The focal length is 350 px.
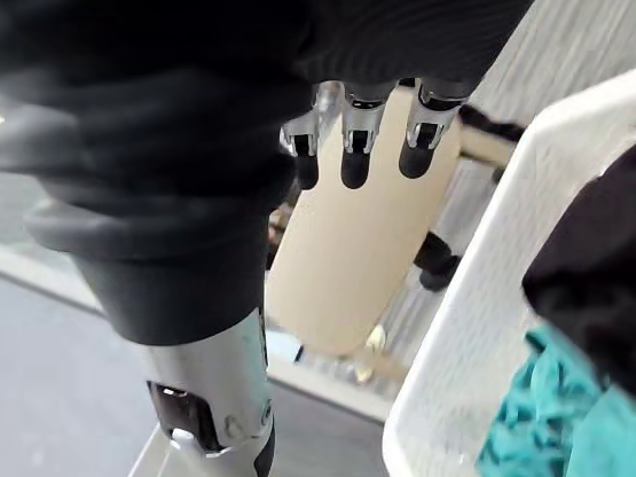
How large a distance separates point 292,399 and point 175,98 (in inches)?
27.08

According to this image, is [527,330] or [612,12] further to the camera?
[612,12]

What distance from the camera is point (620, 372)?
0.239 meters

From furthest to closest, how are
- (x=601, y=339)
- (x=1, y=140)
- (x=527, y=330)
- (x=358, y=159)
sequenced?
(x=527, y=330)
(x=601, y=339)
(x=358, y=159)
(x=1, y=140)

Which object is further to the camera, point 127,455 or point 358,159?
point 127,455

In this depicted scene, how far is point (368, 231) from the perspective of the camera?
1.612 feet

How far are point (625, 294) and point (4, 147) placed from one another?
33.3 centimetres

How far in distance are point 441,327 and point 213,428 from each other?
313 mm

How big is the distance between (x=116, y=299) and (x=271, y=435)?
0.215ft

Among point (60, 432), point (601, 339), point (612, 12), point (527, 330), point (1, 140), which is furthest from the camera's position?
point (612, 12)

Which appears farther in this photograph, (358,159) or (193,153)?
(358,159)

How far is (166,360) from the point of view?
0.070m

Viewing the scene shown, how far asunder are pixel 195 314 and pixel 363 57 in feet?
0.190

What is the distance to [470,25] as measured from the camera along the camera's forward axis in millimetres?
61

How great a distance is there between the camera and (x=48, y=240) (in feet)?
0.182

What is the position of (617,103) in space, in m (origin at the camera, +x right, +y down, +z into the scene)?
(0.209, -0.094, 0.248)

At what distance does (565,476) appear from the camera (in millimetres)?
263

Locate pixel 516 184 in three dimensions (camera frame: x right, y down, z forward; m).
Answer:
(0.193, -0.053, 0.345)

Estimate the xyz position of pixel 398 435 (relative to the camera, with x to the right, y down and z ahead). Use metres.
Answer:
(0.083, 0.205, 0.358)

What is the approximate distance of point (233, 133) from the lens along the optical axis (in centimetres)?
5.1

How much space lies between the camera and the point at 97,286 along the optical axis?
0.063 meters

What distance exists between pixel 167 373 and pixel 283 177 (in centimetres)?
4.9

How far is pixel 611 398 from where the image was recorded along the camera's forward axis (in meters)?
0.252
